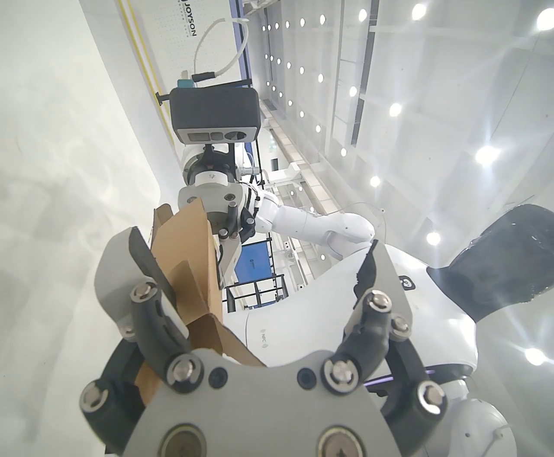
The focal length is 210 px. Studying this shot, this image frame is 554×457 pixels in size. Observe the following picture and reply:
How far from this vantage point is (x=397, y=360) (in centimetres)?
6.6

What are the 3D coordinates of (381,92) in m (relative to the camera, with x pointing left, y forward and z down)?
(-2.325, 3.942, -2.774)

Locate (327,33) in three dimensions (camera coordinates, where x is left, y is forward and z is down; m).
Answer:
(-1.495, 4.619, -4.695)

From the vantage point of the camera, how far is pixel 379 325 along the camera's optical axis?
67mm

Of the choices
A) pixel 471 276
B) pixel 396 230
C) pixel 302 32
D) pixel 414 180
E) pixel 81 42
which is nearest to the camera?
pixel 81 42

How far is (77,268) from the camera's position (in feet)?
0.926

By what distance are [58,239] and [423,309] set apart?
56.7 cm

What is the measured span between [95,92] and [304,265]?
554.7 cm

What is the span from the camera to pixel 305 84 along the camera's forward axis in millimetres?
5984

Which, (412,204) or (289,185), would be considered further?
(289,185)

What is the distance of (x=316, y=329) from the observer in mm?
409

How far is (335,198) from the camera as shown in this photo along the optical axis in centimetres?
601.5

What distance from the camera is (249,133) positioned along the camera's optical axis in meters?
0.169

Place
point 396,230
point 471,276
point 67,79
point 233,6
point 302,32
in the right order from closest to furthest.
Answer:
point 67,79, point 471,276, point 233,6, point 396,230, point 302,32

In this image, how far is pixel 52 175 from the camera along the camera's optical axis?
26.2cm

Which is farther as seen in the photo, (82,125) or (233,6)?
(233,6)

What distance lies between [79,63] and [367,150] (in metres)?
5.416

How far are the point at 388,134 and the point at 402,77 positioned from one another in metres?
0.997

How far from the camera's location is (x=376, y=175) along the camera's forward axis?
469.0 cm

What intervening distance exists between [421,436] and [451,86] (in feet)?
15.014

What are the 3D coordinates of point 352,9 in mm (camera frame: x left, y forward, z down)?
(-1790, 3828, -4522)

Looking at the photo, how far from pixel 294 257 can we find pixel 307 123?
4.344 m
